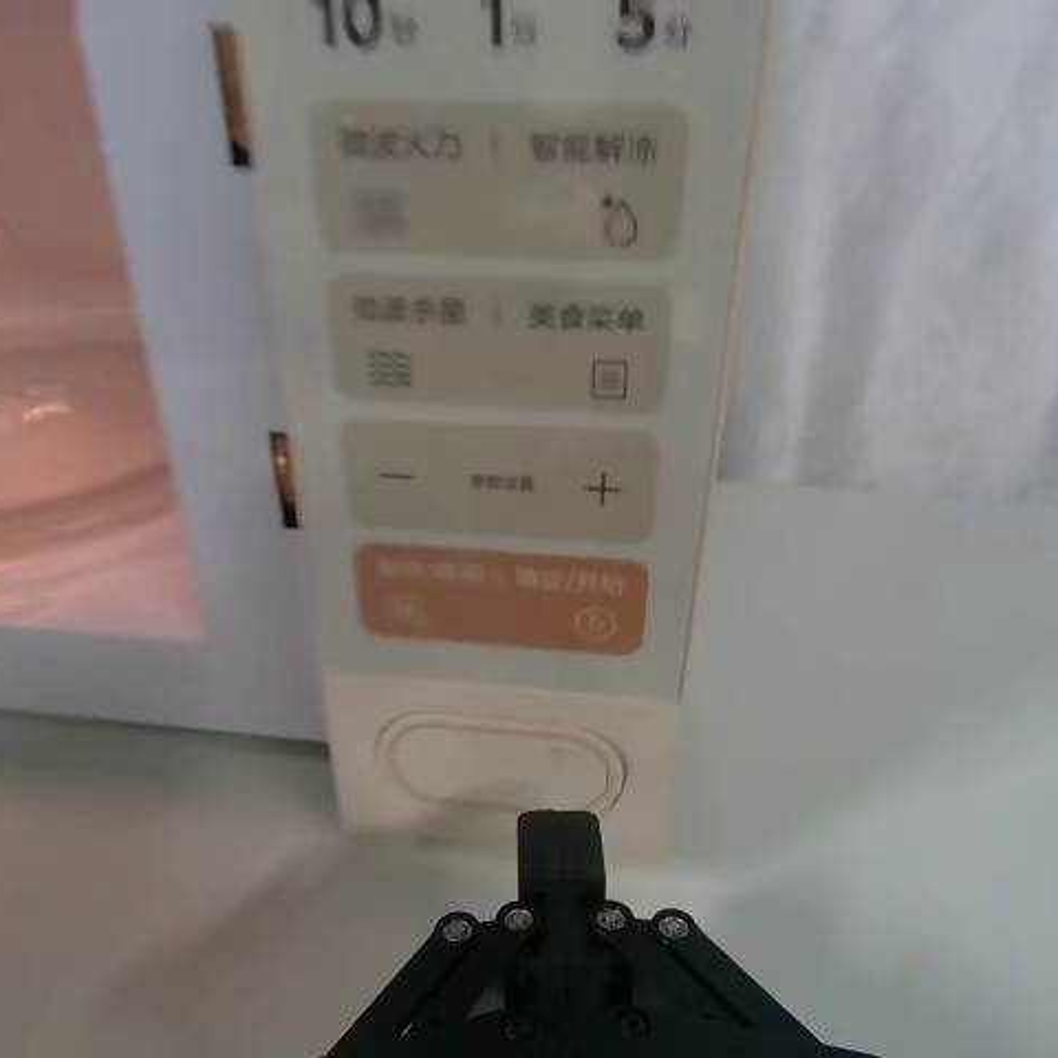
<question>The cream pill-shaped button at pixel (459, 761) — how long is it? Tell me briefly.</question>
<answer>The maximum extent of the cream pill-shaped button at pixel (459, 761) is roughly 0.06 m.</answer>
